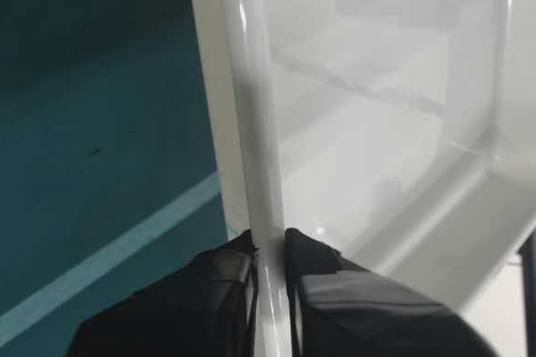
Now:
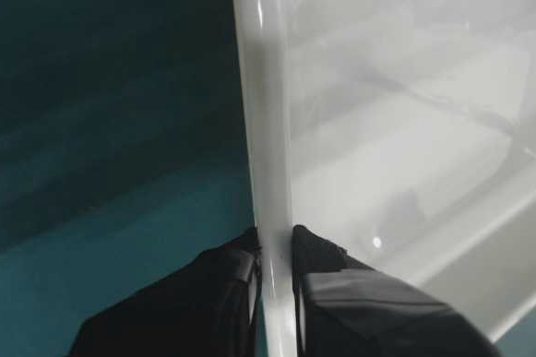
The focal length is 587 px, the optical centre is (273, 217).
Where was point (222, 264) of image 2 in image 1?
on the gripper
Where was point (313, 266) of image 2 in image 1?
on the gripper
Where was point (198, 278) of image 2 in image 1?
on the gripper
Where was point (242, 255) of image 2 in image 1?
on the gripper
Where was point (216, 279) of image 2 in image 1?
on the gripper
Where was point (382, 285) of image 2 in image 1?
on the gripper
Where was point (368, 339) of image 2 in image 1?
on the gripper
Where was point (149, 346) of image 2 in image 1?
on the gripper
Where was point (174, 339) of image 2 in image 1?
on the gripper
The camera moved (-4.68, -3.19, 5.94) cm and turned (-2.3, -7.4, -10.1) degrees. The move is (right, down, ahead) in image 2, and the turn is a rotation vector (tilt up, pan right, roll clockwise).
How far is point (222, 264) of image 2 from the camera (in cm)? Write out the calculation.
Same point in image 1: it moves with the camera, so can't triangulate
Depth by eye ~ 12.6 cm
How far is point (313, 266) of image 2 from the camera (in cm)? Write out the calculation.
Same point in image 1: it moves with the camera, so can't triangulate
Depth by eye ~ 12.4 cm
